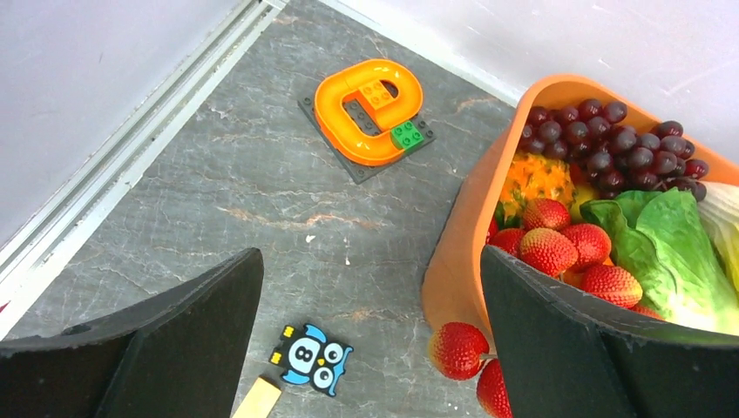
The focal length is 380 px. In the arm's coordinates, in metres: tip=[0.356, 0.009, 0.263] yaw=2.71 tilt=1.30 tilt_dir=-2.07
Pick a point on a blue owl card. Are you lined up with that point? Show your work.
Blue owl card: at (312, 359)
Going straight down, the gripper lands at: (310, 326)
Gap right in the picture ≈ 0.003 m
Gap up in the picture ≈ -0.030 m
Picture right, in the arm's axes = (cos(yaw), sin(yaw)) = (cos(2.71), sin(2.71)) = (-0.908, 0.418)
Picture up, in the arm's axes = (-sin(yaw), cos(yaw)) = (-0.418, -0.908)
Move = gap right × picture right + gap up × picture up = 0.003 × (-0.908, 0.418) + (-0.030) × (-0.418, -0.908) = (0.010, 0.028) m
Goal = tip + move = (0.356, 0.009) + (0.010, 0.028) = (0.366, 0.037) m
Distance to move = √(0.010² + 0.028²) = 0.030 m
Lined up (within 0.02 m)? 0.030 ≥ 0.02, so no
